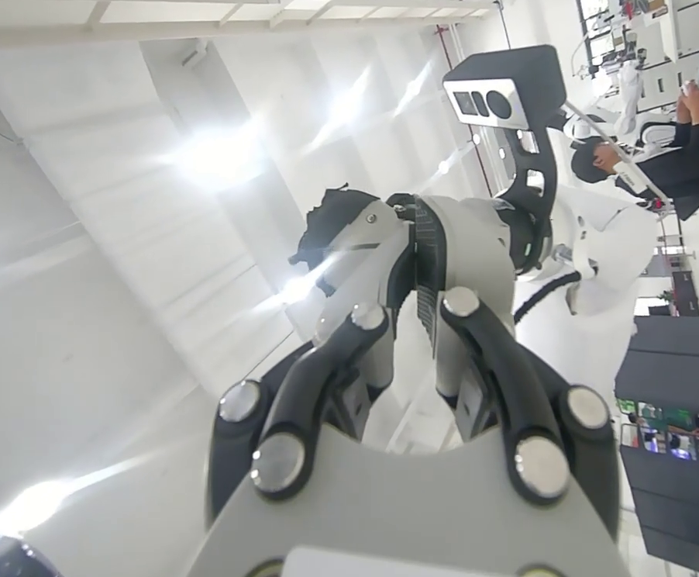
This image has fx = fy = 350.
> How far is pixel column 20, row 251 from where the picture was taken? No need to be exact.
Roughly 13 feet.
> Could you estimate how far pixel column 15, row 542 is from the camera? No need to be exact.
Roughly 2 feet.
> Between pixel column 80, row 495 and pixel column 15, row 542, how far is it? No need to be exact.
Roughly 15 feet.
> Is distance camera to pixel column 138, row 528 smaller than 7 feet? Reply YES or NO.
NO.
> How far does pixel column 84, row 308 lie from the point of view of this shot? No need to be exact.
Roughly 14 feet.
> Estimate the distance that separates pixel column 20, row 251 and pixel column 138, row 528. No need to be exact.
Roughly 10 feet.
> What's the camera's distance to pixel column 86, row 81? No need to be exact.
Roughly 13 feet.
